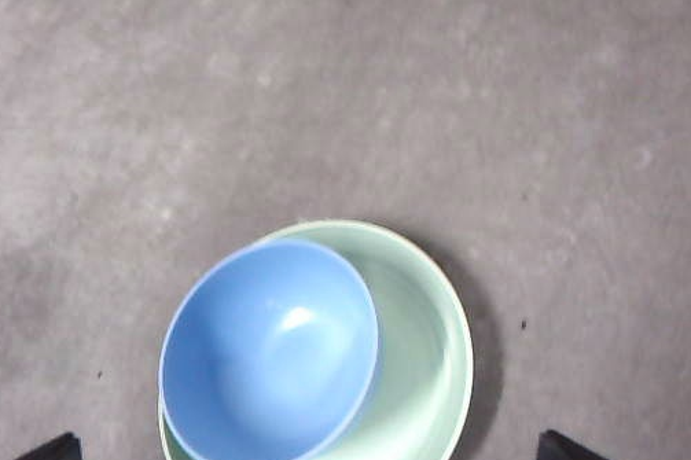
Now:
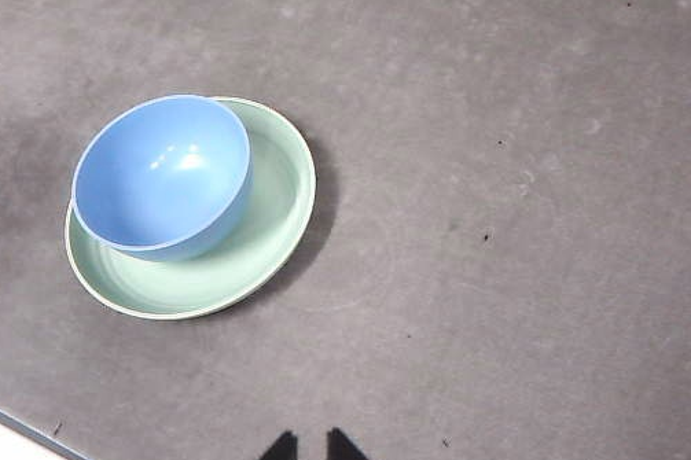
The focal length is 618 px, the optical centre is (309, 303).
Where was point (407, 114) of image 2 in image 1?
[408, 180]
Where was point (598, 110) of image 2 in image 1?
[645, 135]
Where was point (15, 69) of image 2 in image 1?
[7, 195]
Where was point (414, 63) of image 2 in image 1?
[409, 114]
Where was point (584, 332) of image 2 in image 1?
[670, 450]
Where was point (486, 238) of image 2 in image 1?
[523, 327]
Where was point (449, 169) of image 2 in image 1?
[466, 242]
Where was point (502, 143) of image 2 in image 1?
[527, 198]
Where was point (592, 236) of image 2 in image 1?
[662, 311]
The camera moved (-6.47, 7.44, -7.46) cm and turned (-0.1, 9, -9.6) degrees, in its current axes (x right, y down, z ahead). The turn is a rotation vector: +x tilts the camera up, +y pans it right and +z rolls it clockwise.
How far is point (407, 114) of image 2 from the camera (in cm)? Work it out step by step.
In image 1: (408, 180)
Lens distortion: small
Without the rotation = (408, 180) rotated by (0.1, -9, 9.6) degrees = (329, 191)
Disparity in x = 329 - 407 = -78 px
Pixels from centre = 329 - 309 = 20 px
Depth = (focal length × move right - pixels from centre × move ahead) / disparity = (618 × (-6.47) - 20 × (-7.46)) / (-78) = (-3998.46 - (-149.2)) / (-78) = -3849.26 / (-78) = 49.3 cm
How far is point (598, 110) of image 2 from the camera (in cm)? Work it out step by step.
In image 1: (645, 135)
Lens distortion: small
Without the rotation = (645, 135) rotated by (0.1, -9, 9.6) degrees = (550, 192)
Disparity in y = 192 - 110 = 82 px
Pixels from centre = 192 - 303 = -111 px
Depth = (focal length × move down - pixels from centre × move ahead) / disparity = (618 × 7.44 - (-111) × (-7.46)) / 82 = (4597.92 - 828.06) / 82 = 3769.86 / 82 = 46.0 cm
